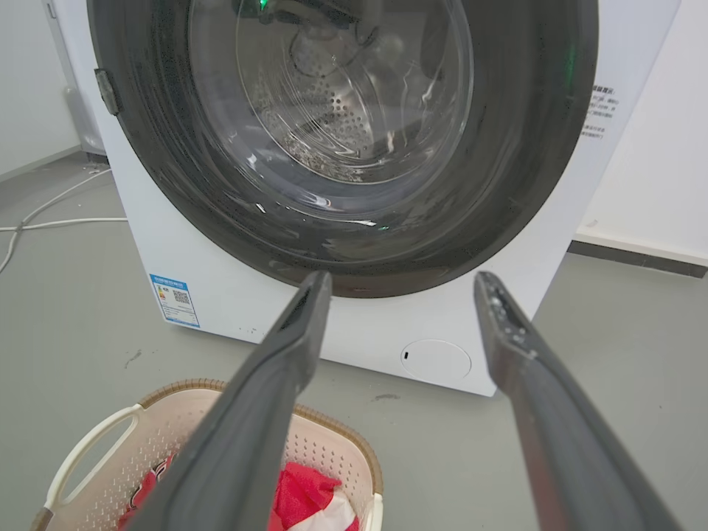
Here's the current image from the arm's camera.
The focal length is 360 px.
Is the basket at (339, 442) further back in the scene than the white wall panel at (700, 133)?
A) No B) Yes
A
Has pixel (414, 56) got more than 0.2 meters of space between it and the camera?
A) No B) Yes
B
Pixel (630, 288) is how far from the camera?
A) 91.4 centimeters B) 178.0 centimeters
A
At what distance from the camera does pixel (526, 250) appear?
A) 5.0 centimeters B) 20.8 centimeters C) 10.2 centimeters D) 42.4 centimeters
D
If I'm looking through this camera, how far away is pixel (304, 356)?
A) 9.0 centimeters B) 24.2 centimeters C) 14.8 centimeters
A
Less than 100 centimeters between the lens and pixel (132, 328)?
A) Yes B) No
A
